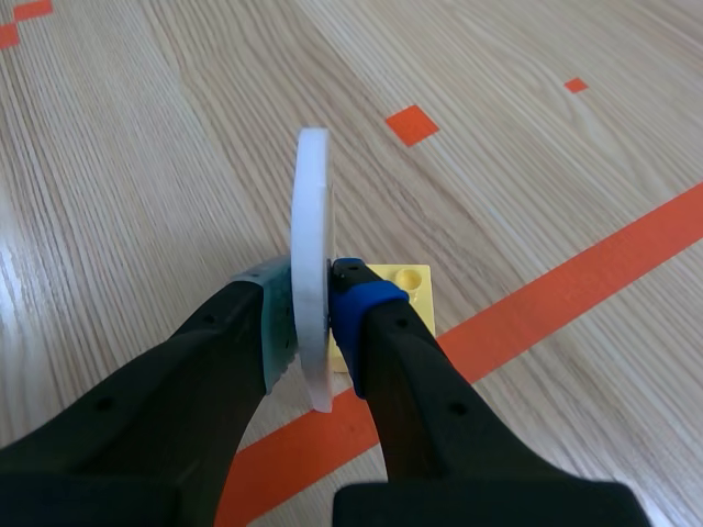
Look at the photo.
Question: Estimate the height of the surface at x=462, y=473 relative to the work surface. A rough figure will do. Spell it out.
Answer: Nine centimetres.

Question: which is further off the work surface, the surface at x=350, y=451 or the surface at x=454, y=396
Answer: The surface at x=454, y=396.

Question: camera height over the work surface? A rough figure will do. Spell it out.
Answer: Fifteen centimetres.

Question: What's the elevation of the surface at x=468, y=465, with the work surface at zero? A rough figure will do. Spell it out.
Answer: Nine centimetres.

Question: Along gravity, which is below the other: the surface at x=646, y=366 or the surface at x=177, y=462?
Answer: The surface at x=646, y=366.

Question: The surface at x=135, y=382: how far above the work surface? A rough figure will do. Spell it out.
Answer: Nine centimetres.

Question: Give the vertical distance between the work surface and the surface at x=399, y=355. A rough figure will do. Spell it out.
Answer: Eight centimetres.

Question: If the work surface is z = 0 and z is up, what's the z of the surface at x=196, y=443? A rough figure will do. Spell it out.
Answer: Seven centimetres.

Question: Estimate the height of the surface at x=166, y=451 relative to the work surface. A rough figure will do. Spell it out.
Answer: Eight centimetres.

